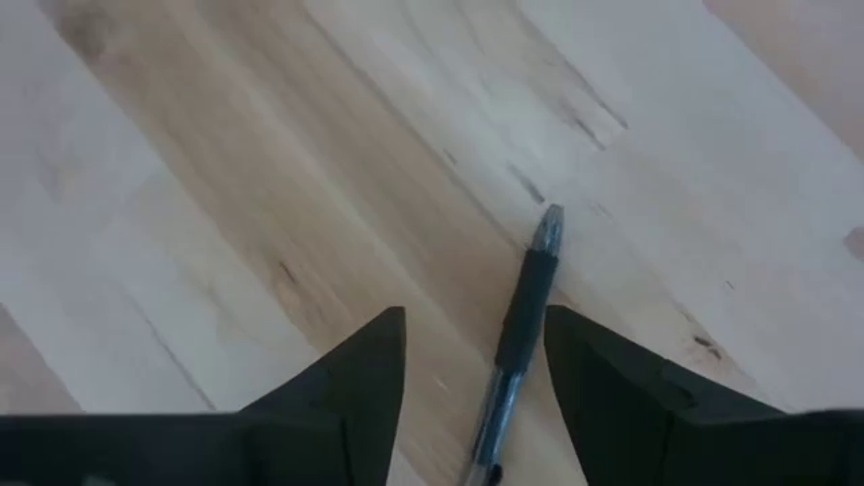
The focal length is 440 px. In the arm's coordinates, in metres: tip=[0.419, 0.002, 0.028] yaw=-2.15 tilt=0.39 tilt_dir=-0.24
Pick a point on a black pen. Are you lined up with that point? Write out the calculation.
Black pen: pixel (520, 321)
Where the gripper would land: (481, 302)
Gap right in the image ≈ 0.012 m
Gap up in the image ≈ -0.006 m
Image right, in the arm's axes = (cos(yaw), sin(yaw)) = (cos(-2.15), sin(-2.15)) = (-0.547, -0.837)
Image up, in the arm's axes = (-sin(yaw), cos(yaw)) = (0.837, -0.547)
Move = gap right × image right + gap up × image up = 0.012 × (-0.547, -0.837) + (-0.006) × (0.837, -0.547) = (-0.012, -0.007) m
Goal = tip + move = (0.419, 0.002) + (-0.012, -0.007) = (0.407, -0.005) m
Distance to move = √((-0.012)² + (-0.007)²) = 0.014 m
Lined up (within 0.02 m)? 0.014 < 0.02, so yes
